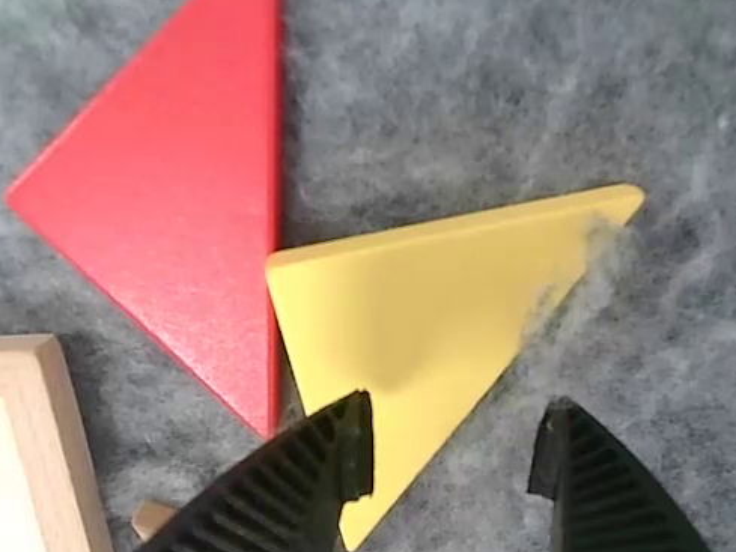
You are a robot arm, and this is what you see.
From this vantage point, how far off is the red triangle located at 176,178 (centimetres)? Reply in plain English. The red triangle located at 176,178 has a depth from the camera of 13.3 cm.
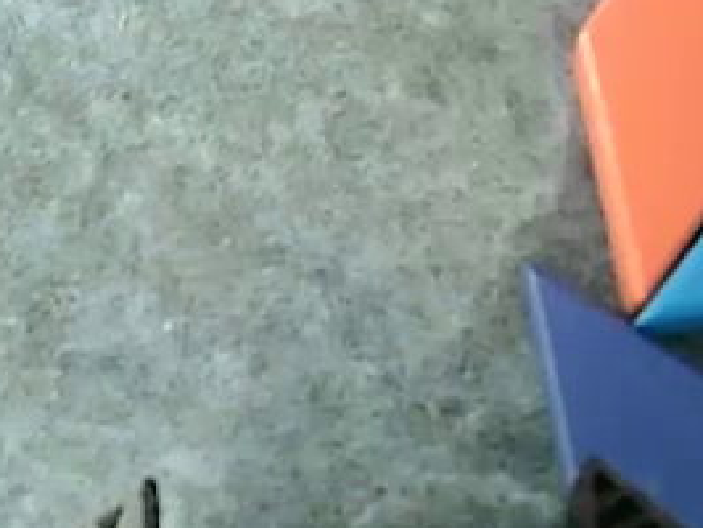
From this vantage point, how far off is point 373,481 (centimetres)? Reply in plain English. Point 373,481 has a depth from the camera of 14.9 cm.
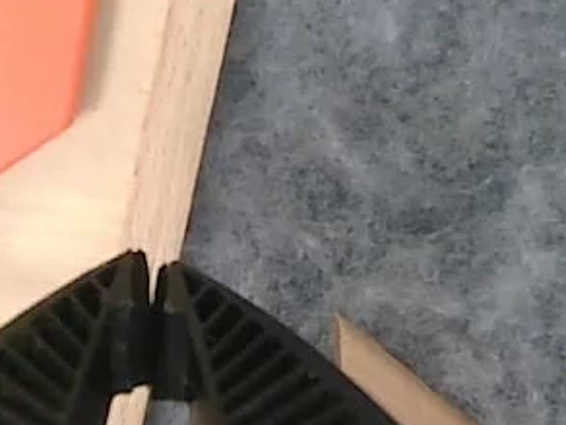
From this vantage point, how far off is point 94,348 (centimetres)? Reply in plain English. Point 94,348 has a depth from the camera of 10.9 cm.
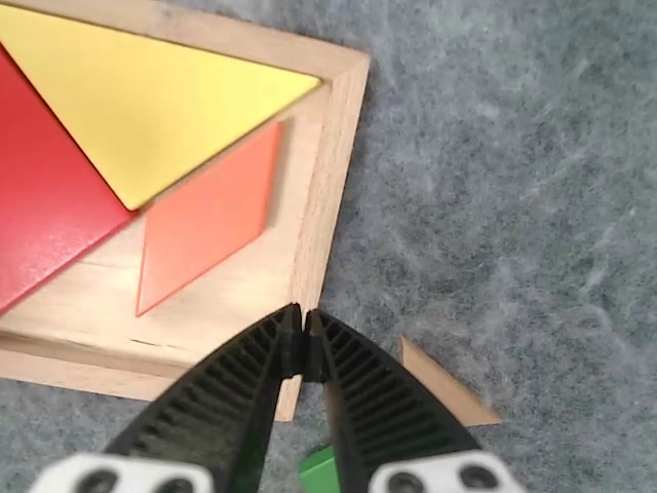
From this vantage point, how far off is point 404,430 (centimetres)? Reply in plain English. Point 404,430 has a depth from the camera of 8.6 cm.
